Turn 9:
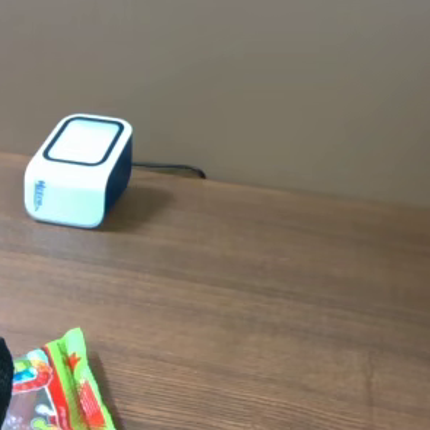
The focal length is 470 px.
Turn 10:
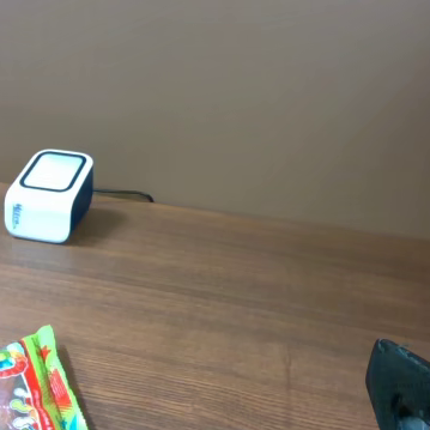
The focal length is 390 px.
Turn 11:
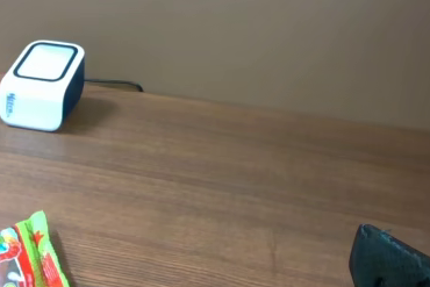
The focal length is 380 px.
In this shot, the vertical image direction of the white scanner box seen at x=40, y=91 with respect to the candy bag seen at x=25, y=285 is up.
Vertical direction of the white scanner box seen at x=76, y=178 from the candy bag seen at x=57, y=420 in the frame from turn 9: up
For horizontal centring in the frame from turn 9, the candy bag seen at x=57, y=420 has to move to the right.
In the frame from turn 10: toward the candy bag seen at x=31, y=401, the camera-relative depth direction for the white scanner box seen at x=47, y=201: closer
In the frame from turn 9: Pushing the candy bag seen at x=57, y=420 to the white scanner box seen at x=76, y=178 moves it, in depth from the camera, farther
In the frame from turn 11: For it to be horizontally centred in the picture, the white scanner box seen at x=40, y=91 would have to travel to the right.
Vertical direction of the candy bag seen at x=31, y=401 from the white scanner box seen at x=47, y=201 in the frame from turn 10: down
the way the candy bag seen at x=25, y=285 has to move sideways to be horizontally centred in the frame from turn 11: right.
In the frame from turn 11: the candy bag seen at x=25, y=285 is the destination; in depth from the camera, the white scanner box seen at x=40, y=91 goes closer
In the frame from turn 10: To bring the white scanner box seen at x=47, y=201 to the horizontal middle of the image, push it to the right.
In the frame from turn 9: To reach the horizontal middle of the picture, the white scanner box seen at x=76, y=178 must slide right.
